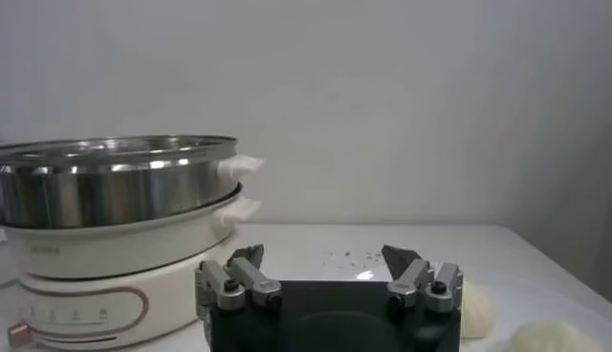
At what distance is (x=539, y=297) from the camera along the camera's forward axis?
0.425m

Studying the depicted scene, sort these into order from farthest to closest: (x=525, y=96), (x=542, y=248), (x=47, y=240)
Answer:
(x=542, y=248) → (x=525, y=96) → (x=47, y=240)

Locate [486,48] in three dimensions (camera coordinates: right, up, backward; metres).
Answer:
(0.351, 0.261, -0.625)

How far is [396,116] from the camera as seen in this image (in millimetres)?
671

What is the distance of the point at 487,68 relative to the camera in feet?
2.076

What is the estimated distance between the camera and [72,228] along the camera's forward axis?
31.0cm

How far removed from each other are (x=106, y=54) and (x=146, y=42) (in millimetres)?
102

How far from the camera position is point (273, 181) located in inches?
28.67

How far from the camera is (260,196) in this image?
2.425ft

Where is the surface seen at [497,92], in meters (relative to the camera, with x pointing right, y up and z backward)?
(0.382, 0.177, -0.639)

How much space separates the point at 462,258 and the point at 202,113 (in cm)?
60.4

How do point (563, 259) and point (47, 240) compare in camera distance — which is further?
point (563, 259)

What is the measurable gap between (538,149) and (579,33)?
227mm

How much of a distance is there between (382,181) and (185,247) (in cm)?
45.8

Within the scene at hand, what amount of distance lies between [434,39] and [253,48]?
1.222 ft

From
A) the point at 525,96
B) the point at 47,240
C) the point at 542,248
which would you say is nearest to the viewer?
the point at 47,240

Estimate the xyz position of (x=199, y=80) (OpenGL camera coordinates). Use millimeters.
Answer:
(-244, 219, -700)

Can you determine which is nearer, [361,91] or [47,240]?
[47,240]

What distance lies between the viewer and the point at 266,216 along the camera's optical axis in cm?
74.5

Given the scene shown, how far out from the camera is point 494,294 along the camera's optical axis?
43.1 centimetres

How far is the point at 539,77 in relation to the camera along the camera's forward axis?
2.049ft

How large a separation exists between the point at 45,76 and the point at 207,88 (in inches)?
15.61
